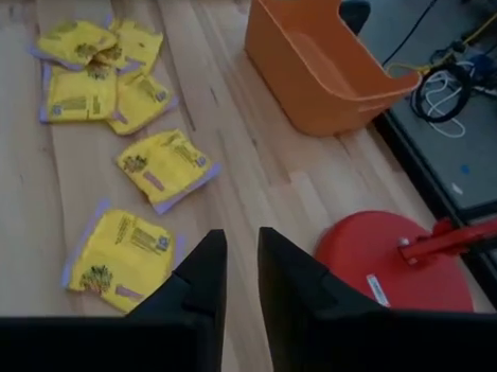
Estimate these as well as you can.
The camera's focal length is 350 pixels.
Would the candy packet seen at column 81, row 91 go between two walls 12 centimetres apart? Return a boolean.
Answer: True
what is distance of the candy packet seen at column 81, row 91 to the camera
Answer: Approx. 35.8 centimetres.
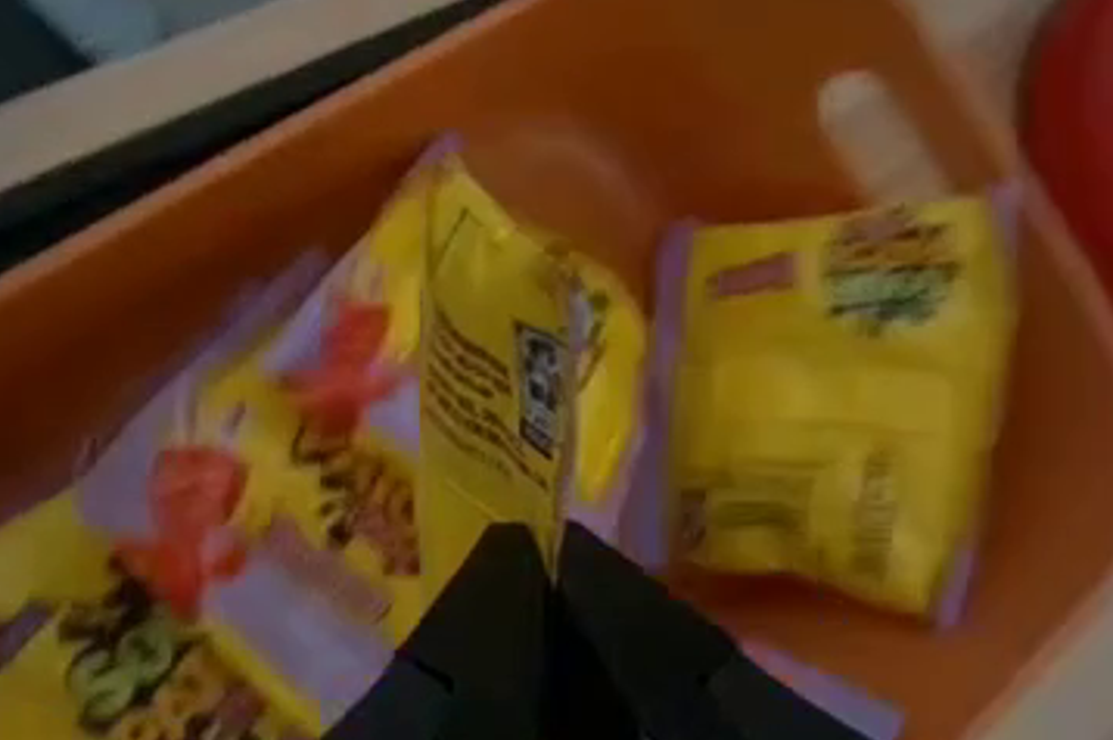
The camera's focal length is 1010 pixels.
Would the yellow candy packet seen at column 831, row 315 go between two walls 11 centimetres apart? Return a boolean.
Answer: True
what is distance of the yellow candy packet seen at column 831, row 315 to the camera
Answer: Approx. 19.2 centimetres.
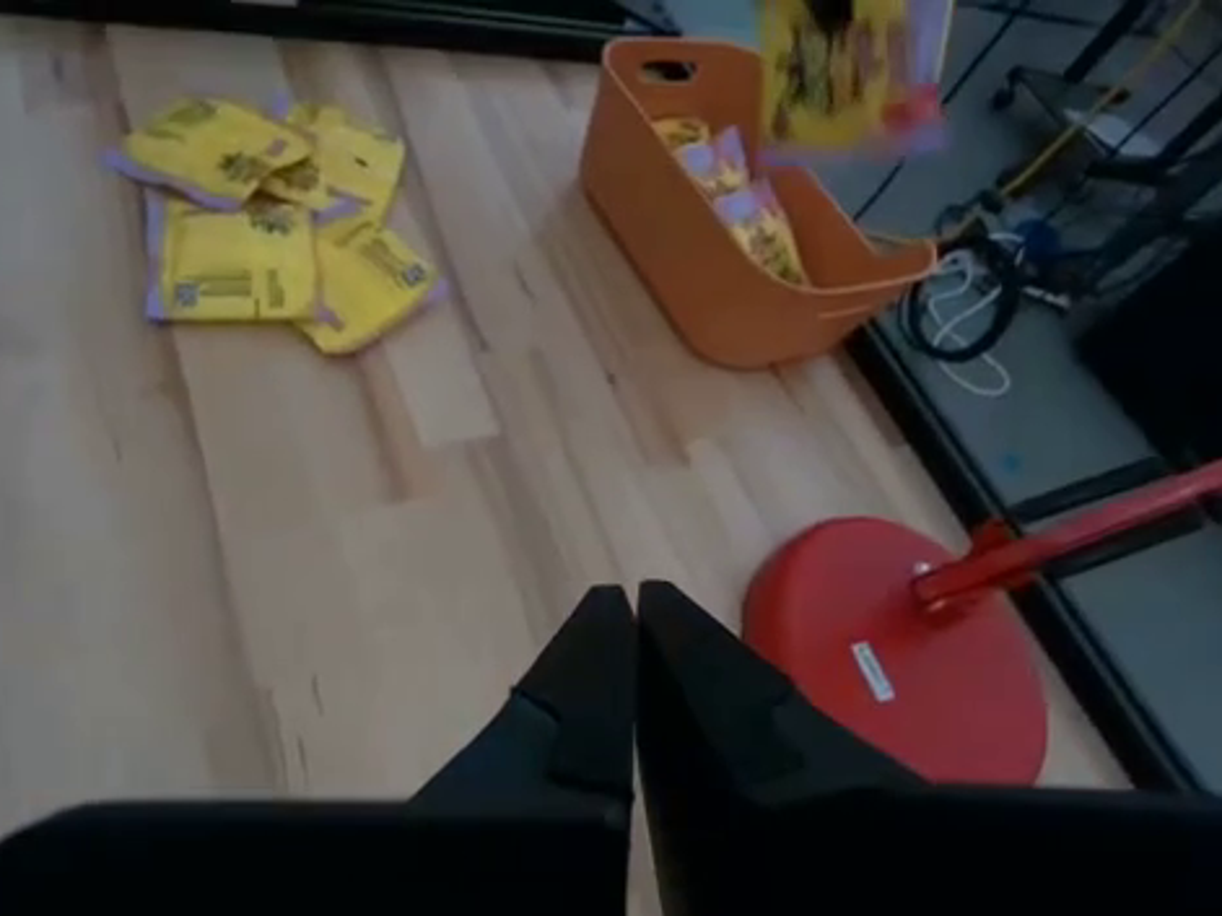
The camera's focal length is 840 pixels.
what is distance of the yellow candy packet seen at column 237, row 273 to the camera
Answer: Approx. 38.9 centimetres.
